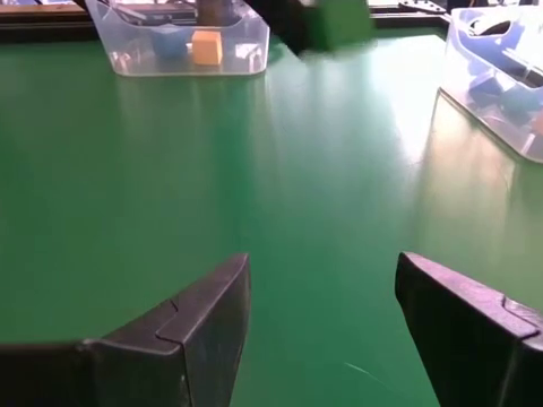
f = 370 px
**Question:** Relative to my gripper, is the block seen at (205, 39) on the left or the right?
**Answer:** Left.

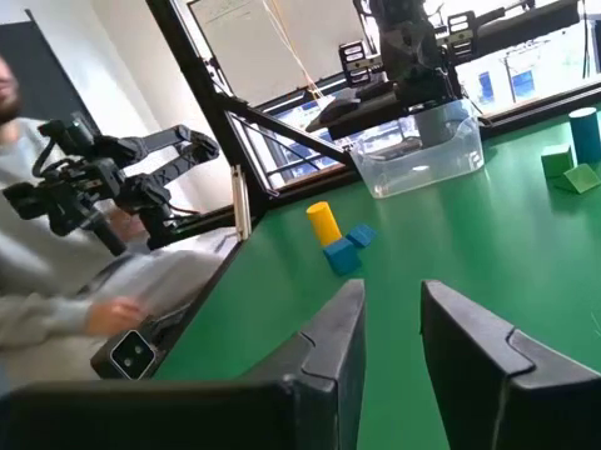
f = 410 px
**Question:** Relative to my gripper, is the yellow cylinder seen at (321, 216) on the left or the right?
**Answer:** Left.

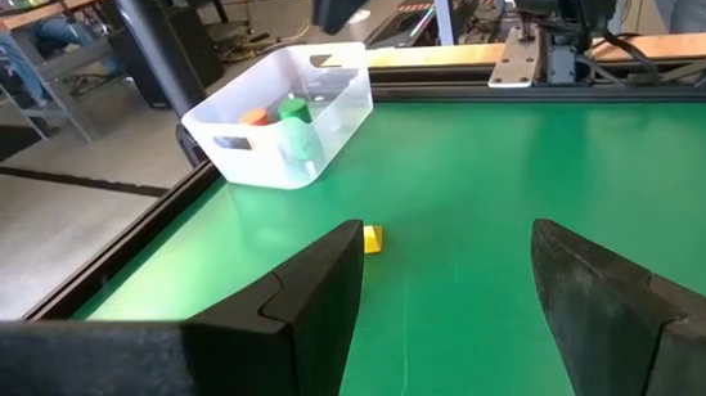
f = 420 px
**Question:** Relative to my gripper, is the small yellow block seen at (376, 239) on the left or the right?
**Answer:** Left.

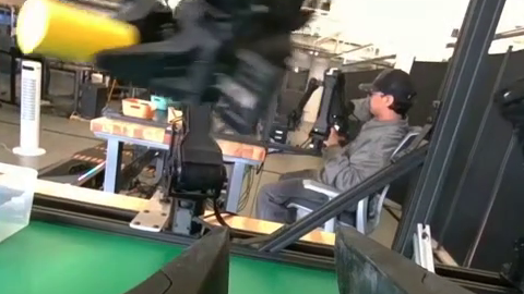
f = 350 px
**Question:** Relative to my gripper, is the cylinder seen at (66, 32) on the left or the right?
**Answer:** Left.

